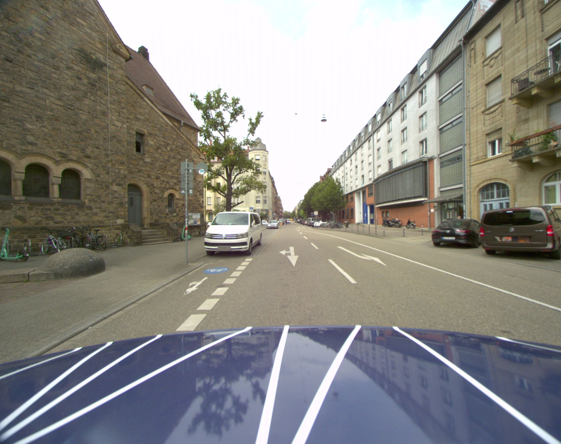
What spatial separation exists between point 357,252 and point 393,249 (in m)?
2.54

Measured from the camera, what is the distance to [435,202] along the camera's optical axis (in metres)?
18.4

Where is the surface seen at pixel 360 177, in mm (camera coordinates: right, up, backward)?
(16157, 8842, -41428)

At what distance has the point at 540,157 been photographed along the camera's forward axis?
10607 millimetres

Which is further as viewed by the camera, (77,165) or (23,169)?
(77,165)

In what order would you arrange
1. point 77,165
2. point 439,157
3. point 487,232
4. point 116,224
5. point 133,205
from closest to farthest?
point 487,232 → point 77,165 → point 116,224 → point 133,205 → point 439,157

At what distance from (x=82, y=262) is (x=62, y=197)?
6.56m

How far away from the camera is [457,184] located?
18.0 metres

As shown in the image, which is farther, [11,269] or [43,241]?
[43,241]

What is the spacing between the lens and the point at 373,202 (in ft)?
116

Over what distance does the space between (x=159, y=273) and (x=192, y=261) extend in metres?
1.61

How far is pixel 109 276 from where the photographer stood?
6554 millimetres

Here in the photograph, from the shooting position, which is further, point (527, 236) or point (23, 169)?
point (23, 169)

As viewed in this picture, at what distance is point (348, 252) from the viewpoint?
10.5 meters

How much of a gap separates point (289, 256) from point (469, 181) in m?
17.0

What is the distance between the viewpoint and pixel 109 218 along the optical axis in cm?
1134

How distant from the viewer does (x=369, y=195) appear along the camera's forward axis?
37.6m

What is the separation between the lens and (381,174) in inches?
1279

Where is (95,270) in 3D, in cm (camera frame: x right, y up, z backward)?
(-520, -137, -619)

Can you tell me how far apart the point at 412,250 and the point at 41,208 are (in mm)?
17195

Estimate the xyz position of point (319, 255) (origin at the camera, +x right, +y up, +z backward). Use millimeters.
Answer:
(1848, -1512, -9687)

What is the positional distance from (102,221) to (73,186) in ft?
6.42

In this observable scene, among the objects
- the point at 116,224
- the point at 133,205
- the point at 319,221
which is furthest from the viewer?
the point at 319,221
